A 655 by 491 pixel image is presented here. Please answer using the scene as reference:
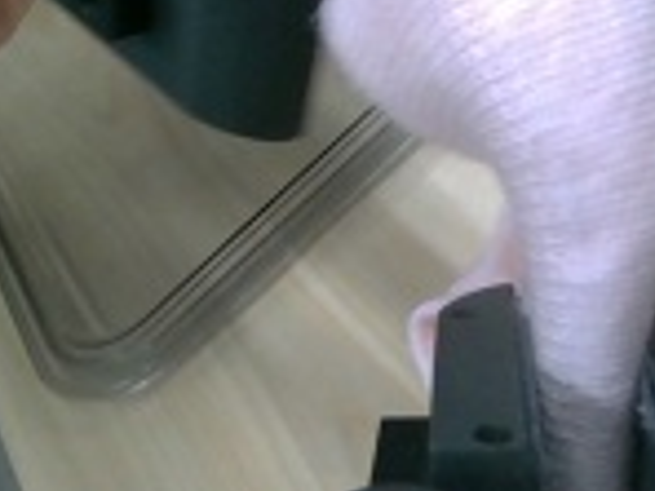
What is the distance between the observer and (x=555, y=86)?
73 mm

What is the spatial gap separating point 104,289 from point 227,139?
5.0 cm

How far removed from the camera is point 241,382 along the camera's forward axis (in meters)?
0.22

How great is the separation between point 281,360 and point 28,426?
7.2 cm

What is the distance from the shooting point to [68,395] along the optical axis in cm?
23.8

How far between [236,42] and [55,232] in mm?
189

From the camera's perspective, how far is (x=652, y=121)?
0.07m

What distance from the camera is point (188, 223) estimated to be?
0.25 metres

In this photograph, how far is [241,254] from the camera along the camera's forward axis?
0.23 metres

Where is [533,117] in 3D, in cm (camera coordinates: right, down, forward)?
(1.6, -1.0, 7.4)

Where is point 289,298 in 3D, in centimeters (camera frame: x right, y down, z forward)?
(-0.8, 1.2, 22.2)

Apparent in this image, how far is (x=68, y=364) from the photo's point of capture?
0.24 metres

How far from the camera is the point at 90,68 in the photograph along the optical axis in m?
0.32

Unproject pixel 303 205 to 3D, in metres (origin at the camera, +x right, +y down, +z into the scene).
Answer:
(-0.005, -0.009, 0.231)

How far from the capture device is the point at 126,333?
0.767 ft
